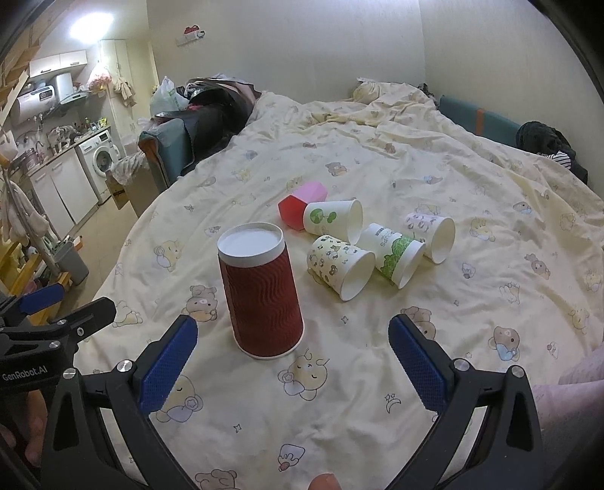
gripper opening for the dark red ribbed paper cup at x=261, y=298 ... 6.4 centimetres
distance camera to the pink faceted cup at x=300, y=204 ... 37.9 centimetres
